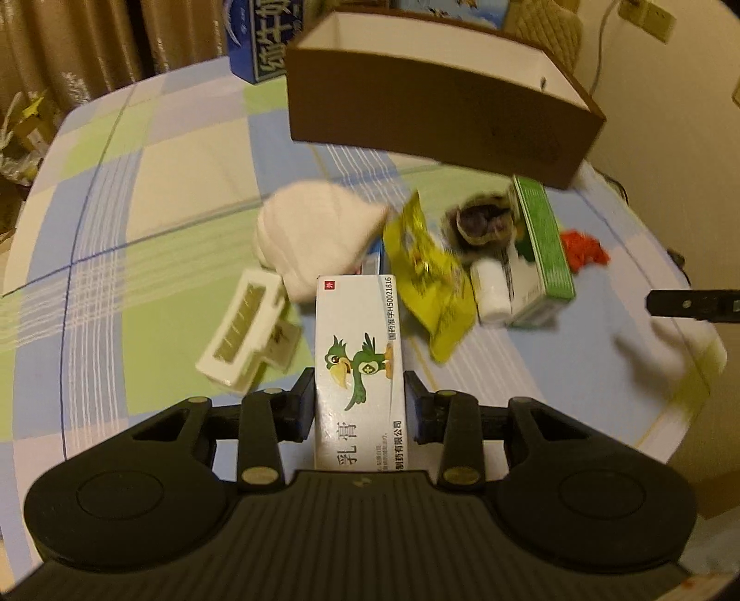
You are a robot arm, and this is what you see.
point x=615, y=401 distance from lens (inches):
9
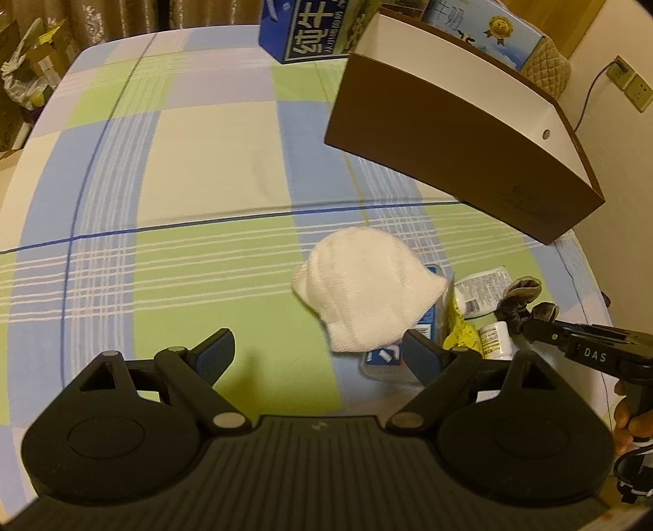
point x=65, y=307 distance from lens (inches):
7
